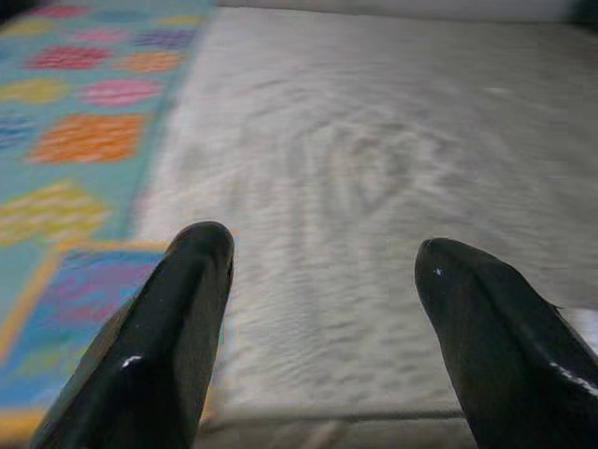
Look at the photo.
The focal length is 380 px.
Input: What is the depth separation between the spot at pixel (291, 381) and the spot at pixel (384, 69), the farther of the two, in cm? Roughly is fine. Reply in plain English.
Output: The depth of the spot at pixel (384, 69) minus the depth of the spot at pixel (291, 381) comes out to 58 centimetres.
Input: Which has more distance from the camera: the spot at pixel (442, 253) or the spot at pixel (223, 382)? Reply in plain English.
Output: Of the spot at pixel (223, 382) and the spot at pixel (442, 253), the one with the larger depth is the spot at pixel (223, 382).
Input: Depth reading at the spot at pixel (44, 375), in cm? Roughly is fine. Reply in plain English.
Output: The spot at pixel (44, 375) appears at a camera distance of 28 centimetres.
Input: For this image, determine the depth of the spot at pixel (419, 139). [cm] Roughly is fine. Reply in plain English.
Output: Seen from the camera, the spot at pixel (419, 139) lies at a depth of 62 centimetres.
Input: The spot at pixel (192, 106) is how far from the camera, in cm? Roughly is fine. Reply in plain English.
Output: Looking through the camera, the spot at pixel (192, 106) is about 67 centimetres away.
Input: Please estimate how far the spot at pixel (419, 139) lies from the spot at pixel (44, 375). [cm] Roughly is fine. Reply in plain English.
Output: The distance from the spot at pixel (419, 139) to the spot at pixel (44, 375) is 57 centimetres.
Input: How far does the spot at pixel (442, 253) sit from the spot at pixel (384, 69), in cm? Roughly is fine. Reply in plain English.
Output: Measured in 3D, the distance from the spot at pixel (384, 69) to the spot at pixel (442, 253) is 88 centimetres.
